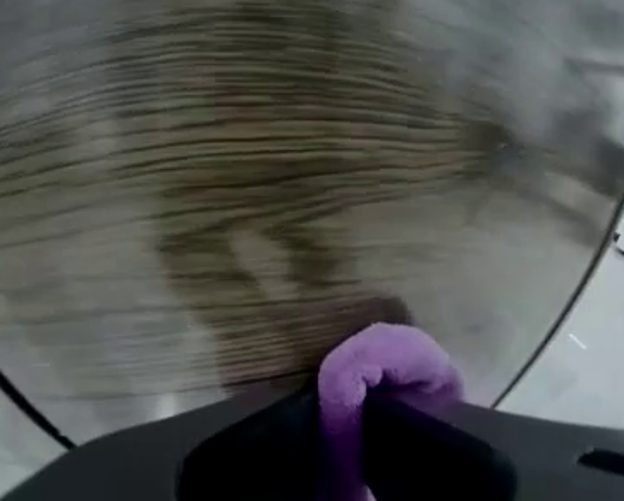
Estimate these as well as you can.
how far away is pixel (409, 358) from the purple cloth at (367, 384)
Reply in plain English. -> The real-world distance between the purple cloth at (367, 384) and pixel (409, 358) is approximately 2 cm.
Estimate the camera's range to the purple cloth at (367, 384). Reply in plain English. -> The z-distance from the camera to the purple cloth at (367, 384) is 9 cm.
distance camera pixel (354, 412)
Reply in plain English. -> The z-distance from the camera to pixel (354, 412) is 9 cm.
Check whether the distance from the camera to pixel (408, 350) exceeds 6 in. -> Nope
